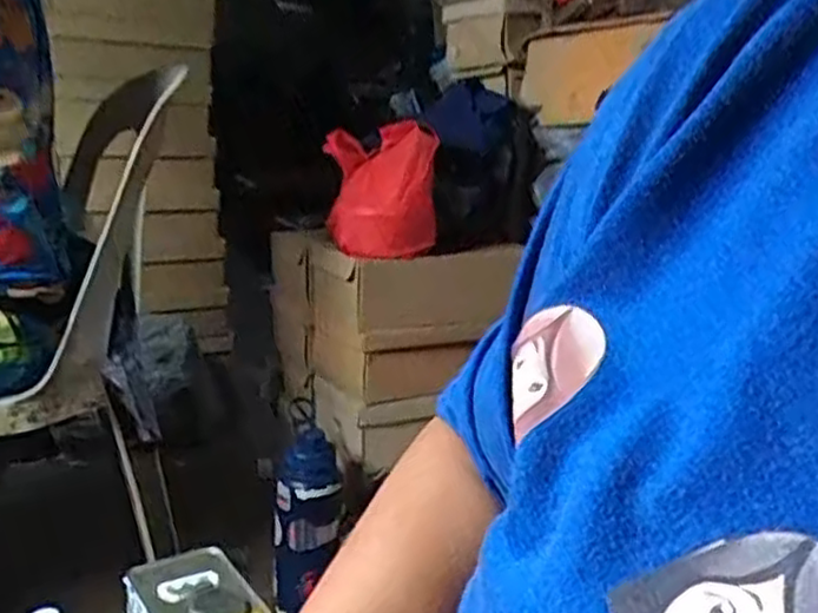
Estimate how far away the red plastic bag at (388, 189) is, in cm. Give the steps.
Opposite edges: (390, 123), (390, 259)
Physical size ≈ 19.7 cm
Size in pixels = 259 - 123 = 136 px
Focal length ≈ 830 px
Distance = focal length * physical size / size in pixels = 830 * 19.7 / 136 = 120.2 cm
